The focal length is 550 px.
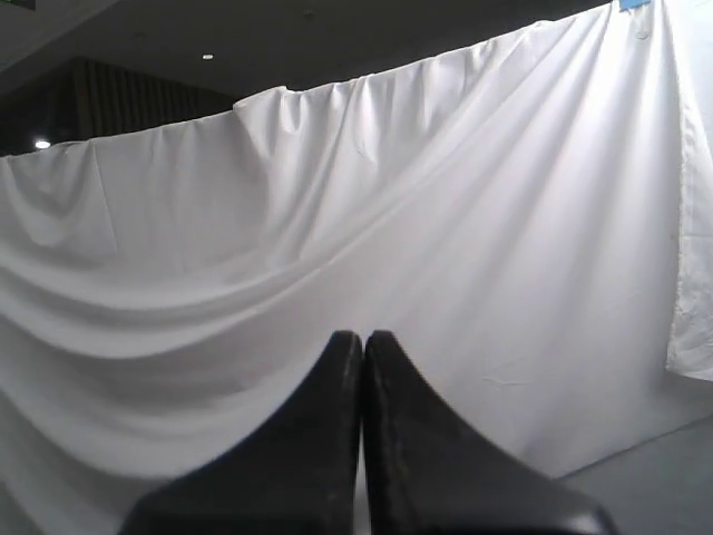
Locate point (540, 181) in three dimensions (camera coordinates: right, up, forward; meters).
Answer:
(0.373, 0.131, 1.112)

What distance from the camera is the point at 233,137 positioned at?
4.765ft

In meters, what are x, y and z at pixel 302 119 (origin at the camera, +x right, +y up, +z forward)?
(-0.131, 0.311, 1.355)

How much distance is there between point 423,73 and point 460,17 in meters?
2.674

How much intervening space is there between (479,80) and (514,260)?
0.379 m

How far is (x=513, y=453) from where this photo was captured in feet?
3.695

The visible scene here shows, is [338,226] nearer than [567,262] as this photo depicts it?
No

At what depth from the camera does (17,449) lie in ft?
5.731

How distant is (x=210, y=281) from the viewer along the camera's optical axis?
4.775ft

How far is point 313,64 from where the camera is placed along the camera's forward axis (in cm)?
459.7

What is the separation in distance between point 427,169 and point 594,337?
1.554ft

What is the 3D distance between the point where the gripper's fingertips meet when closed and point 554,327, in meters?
1.060

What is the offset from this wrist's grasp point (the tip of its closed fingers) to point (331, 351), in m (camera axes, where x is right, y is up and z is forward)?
(-0.006, 0.014, -0.019)

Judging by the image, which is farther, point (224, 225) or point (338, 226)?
point (224, 225)

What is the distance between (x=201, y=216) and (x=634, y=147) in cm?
106.4

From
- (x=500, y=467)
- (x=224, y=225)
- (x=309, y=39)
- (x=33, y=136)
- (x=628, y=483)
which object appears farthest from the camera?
(x=33, y=136)

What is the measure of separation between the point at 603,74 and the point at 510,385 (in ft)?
2.096

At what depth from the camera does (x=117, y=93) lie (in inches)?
177.32

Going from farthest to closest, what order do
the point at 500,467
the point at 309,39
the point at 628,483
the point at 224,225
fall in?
1. the point at 309,39
2. the point at 224,225
3. the point at 628,483
4. the point at 500,467

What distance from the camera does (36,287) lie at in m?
1.701

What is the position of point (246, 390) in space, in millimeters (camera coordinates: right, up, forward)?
(-279, -371, 1410)

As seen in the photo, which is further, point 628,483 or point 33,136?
point 33,136

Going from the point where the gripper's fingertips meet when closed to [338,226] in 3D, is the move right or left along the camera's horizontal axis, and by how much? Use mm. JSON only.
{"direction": "left", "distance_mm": 43}

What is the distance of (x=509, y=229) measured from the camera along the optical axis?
113.0 cm

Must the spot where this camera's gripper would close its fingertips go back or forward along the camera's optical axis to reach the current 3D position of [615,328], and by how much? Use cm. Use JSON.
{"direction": "forward", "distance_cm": 93.3}

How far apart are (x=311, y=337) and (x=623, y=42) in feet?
2.951

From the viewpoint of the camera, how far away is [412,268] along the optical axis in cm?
120.2
